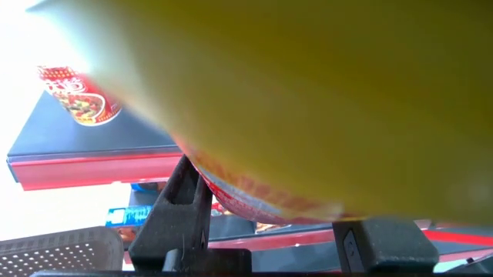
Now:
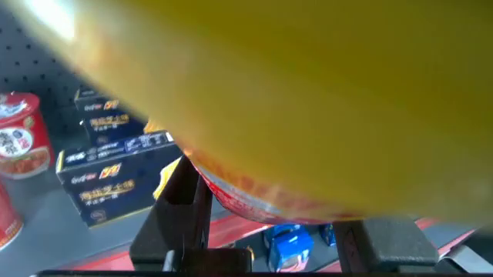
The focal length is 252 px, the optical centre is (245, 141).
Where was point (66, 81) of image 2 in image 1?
out of view
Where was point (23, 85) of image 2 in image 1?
out of view
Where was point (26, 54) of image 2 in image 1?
out of view
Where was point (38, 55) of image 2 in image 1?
out of view
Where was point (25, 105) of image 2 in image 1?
out of view
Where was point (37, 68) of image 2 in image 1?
out of view
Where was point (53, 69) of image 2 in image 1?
out of view
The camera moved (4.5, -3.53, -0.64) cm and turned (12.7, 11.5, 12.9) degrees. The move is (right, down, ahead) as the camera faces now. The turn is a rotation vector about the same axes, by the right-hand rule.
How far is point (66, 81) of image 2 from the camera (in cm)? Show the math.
Match in image 1: out of view, so can't triangulate
Estimated depth ≈ 44.0 cm
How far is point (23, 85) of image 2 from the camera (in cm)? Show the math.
Match in image 1: out of view, so can't triangulate
Estimated depth ≈ 41.4 cm
